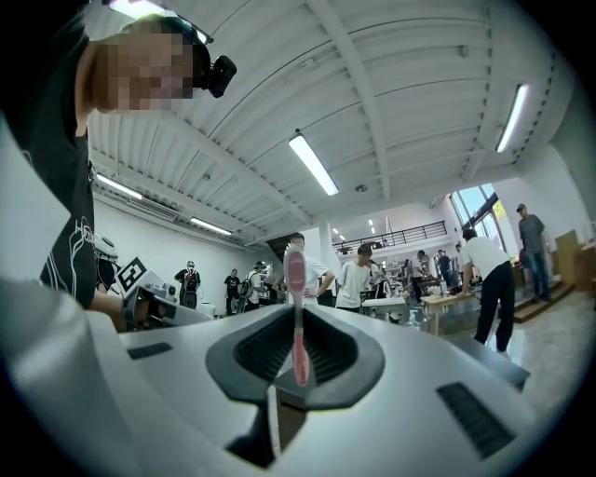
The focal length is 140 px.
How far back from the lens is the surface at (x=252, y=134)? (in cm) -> 148 cm
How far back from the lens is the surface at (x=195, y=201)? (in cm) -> 264 cm
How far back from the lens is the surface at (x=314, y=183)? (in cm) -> 235 cm
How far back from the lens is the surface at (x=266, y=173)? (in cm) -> 214 cm
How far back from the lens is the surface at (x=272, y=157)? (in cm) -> 185 cm
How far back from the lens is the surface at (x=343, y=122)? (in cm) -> 133 cm
